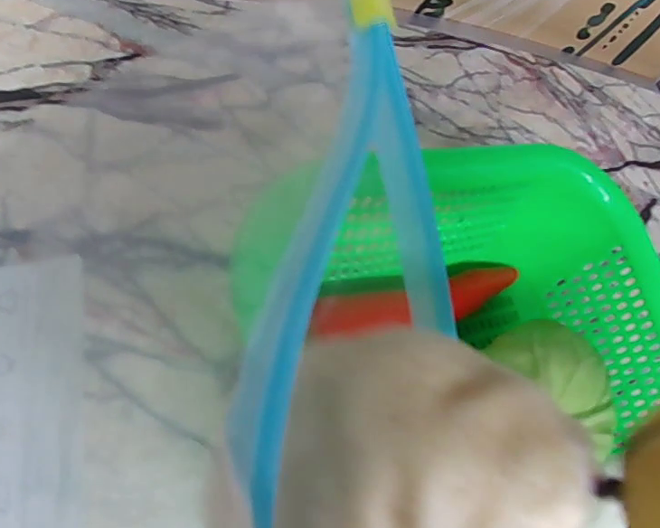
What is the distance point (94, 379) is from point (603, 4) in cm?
59.0

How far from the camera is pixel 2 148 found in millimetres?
307

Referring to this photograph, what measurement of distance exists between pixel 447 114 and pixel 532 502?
40.4 cm

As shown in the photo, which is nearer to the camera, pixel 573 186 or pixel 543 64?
pixel 573 186

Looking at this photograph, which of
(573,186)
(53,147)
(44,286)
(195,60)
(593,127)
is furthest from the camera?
(593,127)

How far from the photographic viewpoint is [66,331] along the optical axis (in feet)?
0.927

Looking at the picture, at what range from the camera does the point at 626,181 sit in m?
0.526

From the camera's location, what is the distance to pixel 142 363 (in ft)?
0.956

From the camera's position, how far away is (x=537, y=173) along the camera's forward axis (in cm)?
32.6

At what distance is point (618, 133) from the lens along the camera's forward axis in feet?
1.827

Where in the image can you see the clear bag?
(30, 403)

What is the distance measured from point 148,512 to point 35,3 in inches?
13.44

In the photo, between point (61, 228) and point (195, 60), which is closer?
point (61, 228)

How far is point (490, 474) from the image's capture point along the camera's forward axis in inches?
3.47

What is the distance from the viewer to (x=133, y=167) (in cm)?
33.5

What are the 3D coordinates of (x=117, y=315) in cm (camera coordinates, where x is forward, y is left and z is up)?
(29.6, 10.8, -2.6)

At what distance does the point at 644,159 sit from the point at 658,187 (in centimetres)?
3.3

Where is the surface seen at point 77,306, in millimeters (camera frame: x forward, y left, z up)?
(290, 129, -21)
